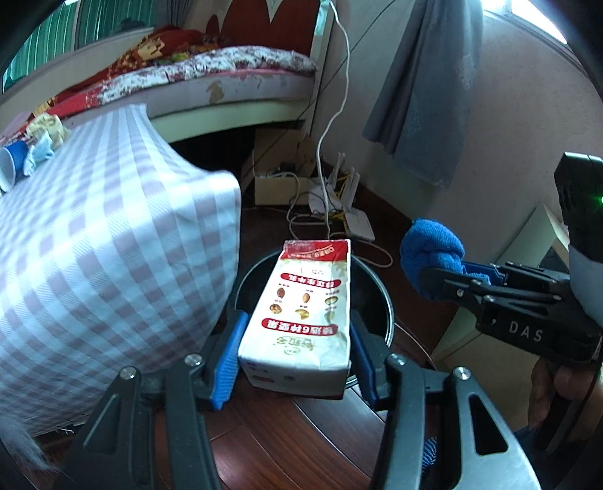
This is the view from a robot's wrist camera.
Tell me the distance from the camera to point column 210, row 118. (in inches)
24.3 inches
Tell me the distance from the camera to point column 104, row 316. (in inches)
5.0 inches
Tell me the distance from the camera to point column 201, row 137. (in inches)
29.9 inches
Tell me the distance from the camera to point column 309, row 301. (in inches)
4.9 inches
Tell me the distance from the camera to point column 181, row 310. (in inches)
7.6 inches
